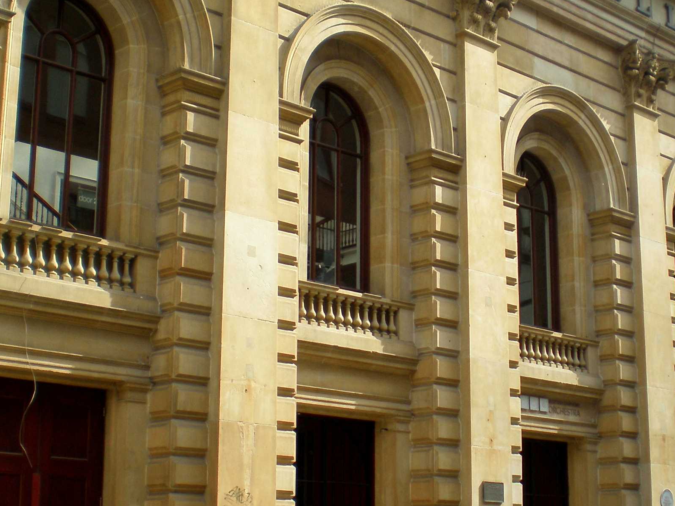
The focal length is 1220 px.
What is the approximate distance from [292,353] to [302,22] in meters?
5.43

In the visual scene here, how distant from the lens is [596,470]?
23.8 metres

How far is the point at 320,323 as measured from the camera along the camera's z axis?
763 inches

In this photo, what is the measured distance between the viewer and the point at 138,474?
17.0m

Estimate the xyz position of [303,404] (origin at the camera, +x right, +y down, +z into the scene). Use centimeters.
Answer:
(-54, 239, 1913)

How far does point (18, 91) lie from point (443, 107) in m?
7.81

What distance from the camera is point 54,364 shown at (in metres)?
16.3

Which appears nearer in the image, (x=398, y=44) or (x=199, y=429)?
(x=199, y=429)

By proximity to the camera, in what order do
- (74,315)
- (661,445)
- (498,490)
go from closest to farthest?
(74,315) < (498,490) < (661,445)

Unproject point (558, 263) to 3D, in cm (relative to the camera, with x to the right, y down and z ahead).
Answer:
(449, 21, 2474)

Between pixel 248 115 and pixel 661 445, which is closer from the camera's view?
pixel 248 115

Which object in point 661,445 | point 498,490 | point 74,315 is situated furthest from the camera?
point 661,445

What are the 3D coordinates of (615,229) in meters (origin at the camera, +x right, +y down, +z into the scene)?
(5.63, -0.47, 24.61)

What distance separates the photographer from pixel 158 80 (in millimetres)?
18071

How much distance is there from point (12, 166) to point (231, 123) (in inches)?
128

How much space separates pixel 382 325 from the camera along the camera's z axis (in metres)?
20.3

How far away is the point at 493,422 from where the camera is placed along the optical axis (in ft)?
67.8

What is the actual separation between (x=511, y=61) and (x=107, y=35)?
835 centimetres

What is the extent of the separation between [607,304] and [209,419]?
33.5ft

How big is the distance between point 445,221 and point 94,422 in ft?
23.7

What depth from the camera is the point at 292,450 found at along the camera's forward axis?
18032 mm

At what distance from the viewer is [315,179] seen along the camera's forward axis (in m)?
20.5
